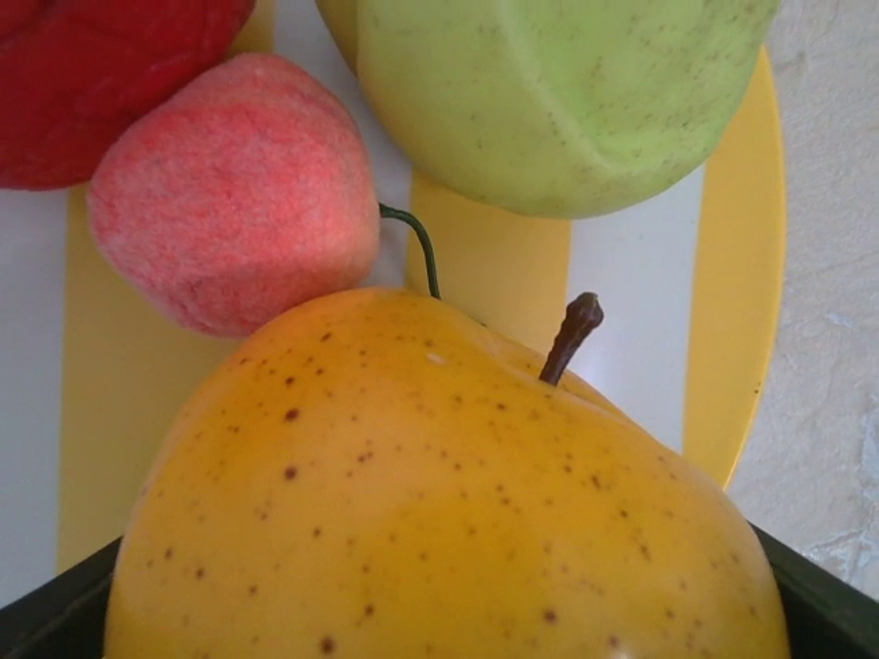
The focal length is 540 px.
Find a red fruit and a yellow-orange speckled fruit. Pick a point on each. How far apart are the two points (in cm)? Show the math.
Red fruit: at (234, 206), depth ≈ 6.5 cm
Yellow-orange speckled fruit: at (374, 488), depth ≈ 5.1 cm
Gap in the image plane ≈ 3.5 cm
Depth gap = 6.5 - 5.1 = 1.4 cm
Distance = √(gap in the image plane² + depth gap²) = √(3.5² + 1.4²) = 3.8 cm
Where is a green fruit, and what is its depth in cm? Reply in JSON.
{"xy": [559, 109], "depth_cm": 6.4}
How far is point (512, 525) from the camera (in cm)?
4.9
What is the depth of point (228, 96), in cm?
6.6
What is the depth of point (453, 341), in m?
0.07
